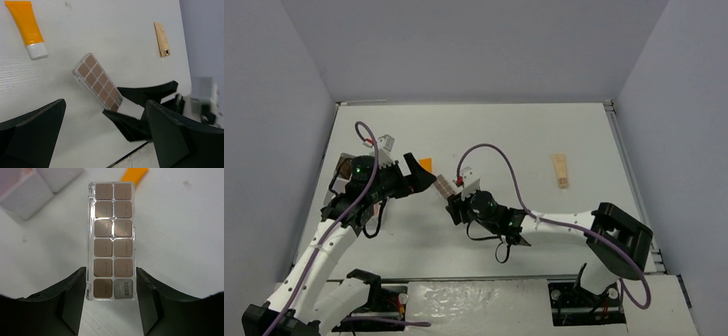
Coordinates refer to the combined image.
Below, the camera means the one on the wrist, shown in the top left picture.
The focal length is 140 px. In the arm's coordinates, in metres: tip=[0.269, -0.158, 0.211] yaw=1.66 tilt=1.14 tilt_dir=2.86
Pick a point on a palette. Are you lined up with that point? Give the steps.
Palette: at (97, 82)
Going straight down, the gripper lands at: (54, 102)
Offset right in the picture ≈ 0.025 m
Offset up in the picture ≈ 0.030 m
Picture right, in the arm's axes = (cos(yaw), sin(yaw)) = (cos(1.66), sin(1.66)) = (-0.089, 0.996)
Picture up, in the arm's axes = (-sin(yaw), cos(yaw)) = (-0.996, -0.089)
Move = offset right · picture right + offset up · picture up = 0.025 · (-0.089, 0.996) + 0.030 · (-0.996, -0.089) = (-0.032, 0.022) m
Goal = tip + move = (0.269, -0.158) + (-0.032, 0.022) = (0.237, -0.136) m
Distance to move = √((-0.032)² + 0.022²) = 0.039 m
Lined up (within 0.02 m)? 0.039 ≥ 0.02, so no
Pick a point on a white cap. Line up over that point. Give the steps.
White cap: at (37, 51)
Going straight down, the gripper lands at: (54, 102)
Offset right in the picture ≈ -0.043 m
Offset up in the picture ≈ 0.100 m
Picture right, in the arm's axes = (cos(yaw), sin(yaw)) = (cos(1.66), sin(1.66)) = (-0.089, 0.996)
Picture up, in the arm's axes = (-sin(yaw), cos(yaw)) = (-0.996, -0.089)
Move = offset right · picture right + offset up · picture up = -0.043 · (-0.089, 0.996) + 0.100 · (-0.996, -0.089) = (-0.096, -0.052) m
Goal = tip + move = (0.269, -0.158) + (-0.096, -0.052) = (0.173, -0.210) m
Distance to move = √((-0.096)² + (-0.052)²) = 0.109 m
Already lined up (within 0.02 m)? 0.109 ≥ 0.02, so no
